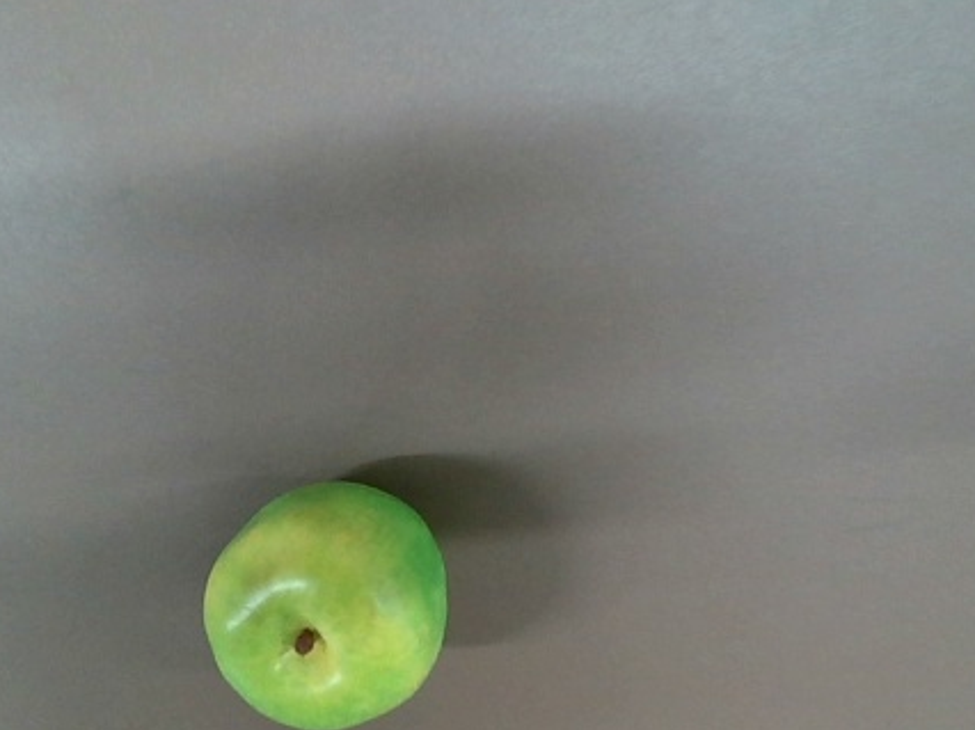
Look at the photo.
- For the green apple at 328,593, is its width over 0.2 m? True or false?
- false
